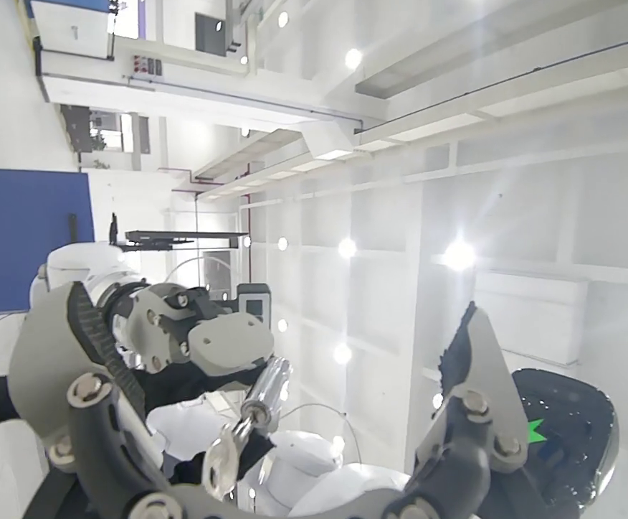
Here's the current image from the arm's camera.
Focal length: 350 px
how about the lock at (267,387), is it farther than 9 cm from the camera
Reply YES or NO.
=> YES
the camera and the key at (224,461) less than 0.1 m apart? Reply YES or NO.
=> NO
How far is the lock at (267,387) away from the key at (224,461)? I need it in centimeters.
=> The distance is about 5.5 cm.
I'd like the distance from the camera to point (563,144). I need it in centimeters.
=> Maybe 430.0 cm.
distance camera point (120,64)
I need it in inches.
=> About 184.8 in.
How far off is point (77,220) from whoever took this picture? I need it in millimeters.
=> Roughly 971 mm from the viewpoint.
